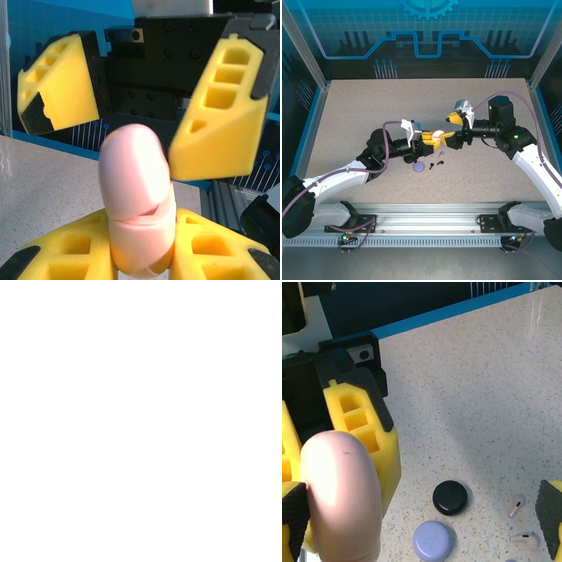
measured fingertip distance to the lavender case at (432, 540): 30.5 cm.
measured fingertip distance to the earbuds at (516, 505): 33.6 cm.
